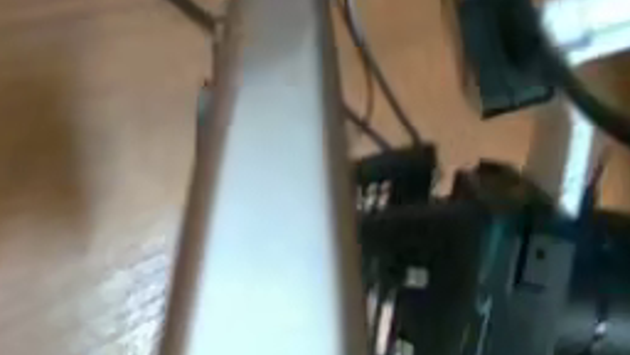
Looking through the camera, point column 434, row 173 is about 30.9 cm away.
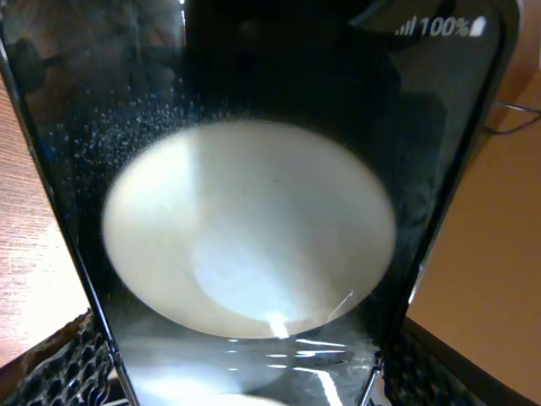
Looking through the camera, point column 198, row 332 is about 8.2 cm away.
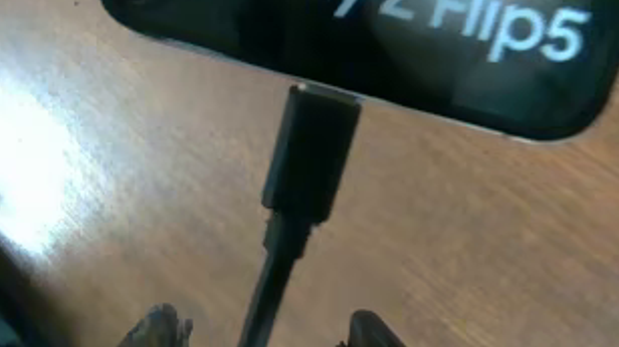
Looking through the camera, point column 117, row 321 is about 37.2 cm away.
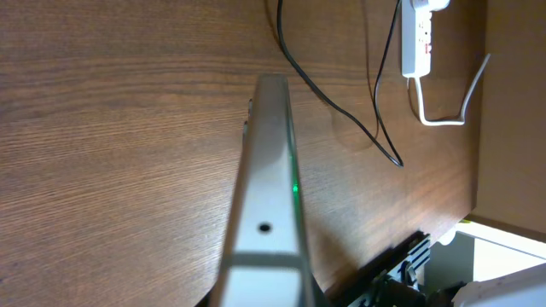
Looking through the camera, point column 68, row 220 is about 21.4 cm away.
